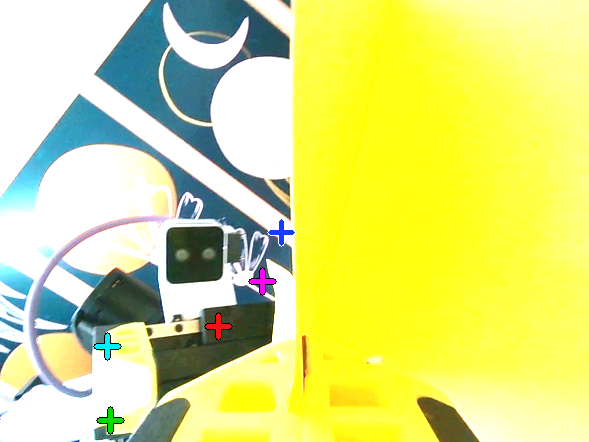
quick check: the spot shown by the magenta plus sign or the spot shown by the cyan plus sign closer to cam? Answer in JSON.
{"result": "spot shown by the cyan plus sign"}
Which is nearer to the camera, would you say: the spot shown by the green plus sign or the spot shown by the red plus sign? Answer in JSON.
{"result": "spot shown by the green plus sign"}
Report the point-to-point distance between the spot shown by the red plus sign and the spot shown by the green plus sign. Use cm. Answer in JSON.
{"result_cm": 9.3}
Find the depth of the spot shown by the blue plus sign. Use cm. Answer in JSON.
{"result_cm": 78.3}
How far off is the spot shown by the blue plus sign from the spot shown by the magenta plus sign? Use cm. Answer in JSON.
{"result_cm": 11.5}
